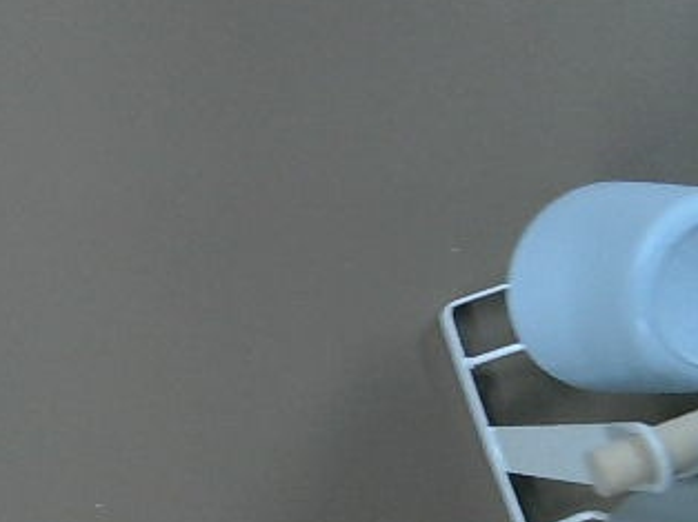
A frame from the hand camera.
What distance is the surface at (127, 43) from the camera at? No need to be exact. About 18 inches.
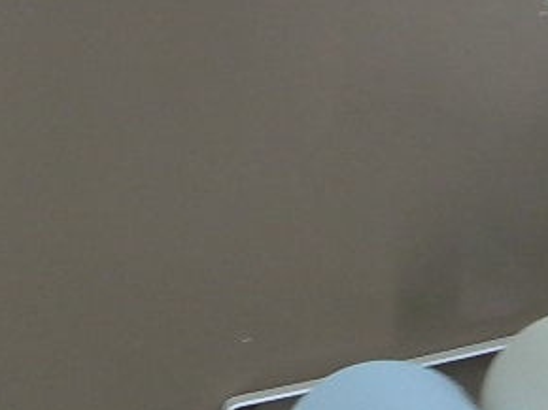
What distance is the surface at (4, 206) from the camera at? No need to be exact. About 15 inches.
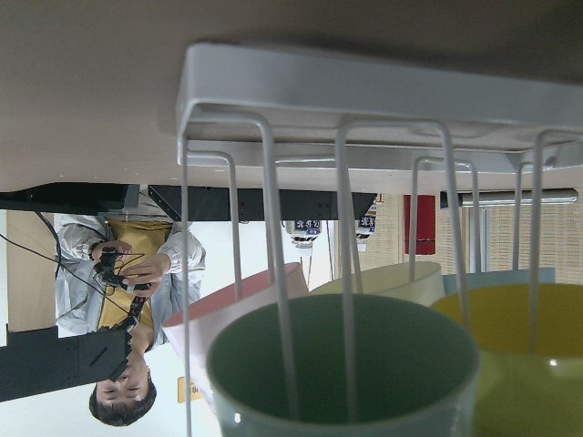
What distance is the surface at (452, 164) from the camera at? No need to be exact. About 6 inches.
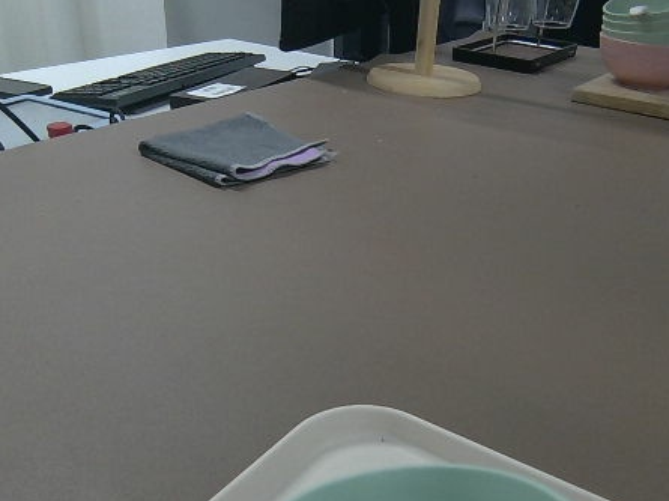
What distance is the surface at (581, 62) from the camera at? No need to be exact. About 44 inches.
